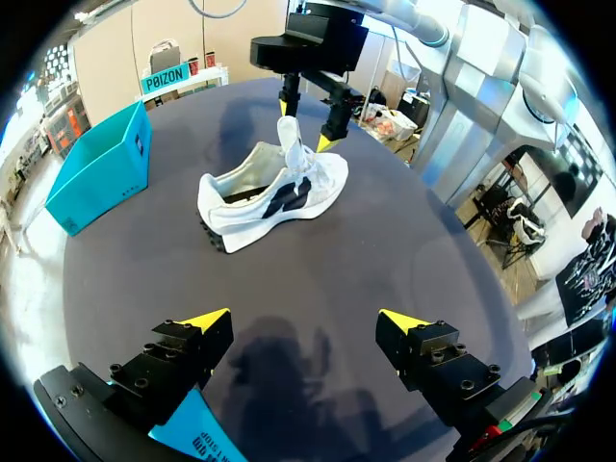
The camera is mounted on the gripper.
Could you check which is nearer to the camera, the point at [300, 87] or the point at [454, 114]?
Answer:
the point at [454, 114]
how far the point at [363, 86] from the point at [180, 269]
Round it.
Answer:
122 inches
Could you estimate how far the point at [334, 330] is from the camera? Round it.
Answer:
10 inches
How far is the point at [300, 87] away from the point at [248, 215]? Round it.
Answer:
93 inches
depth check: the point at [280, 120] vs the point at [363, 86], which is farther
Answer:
the point at [363, 86]
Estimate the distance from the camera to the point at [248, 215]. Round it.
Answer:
11 inches
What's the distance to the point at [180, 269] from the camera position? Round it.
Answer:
11 inches
